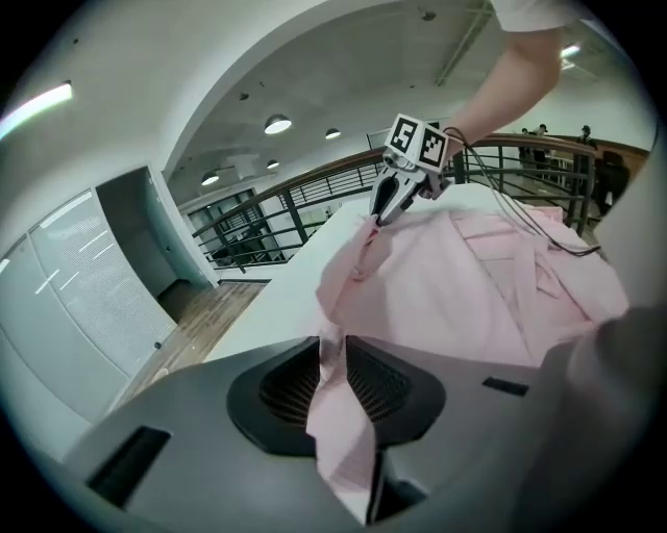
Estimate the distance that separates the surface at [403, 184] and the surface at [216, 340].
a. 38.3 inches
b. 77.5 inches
b
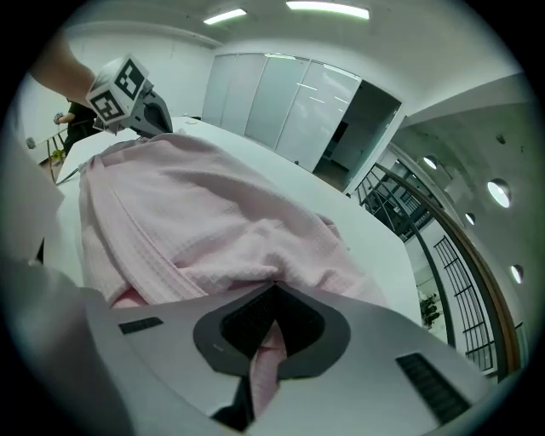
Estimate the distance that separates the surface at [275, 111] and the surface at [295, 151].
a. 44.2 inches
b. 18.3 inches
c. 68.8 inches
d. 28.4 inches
a
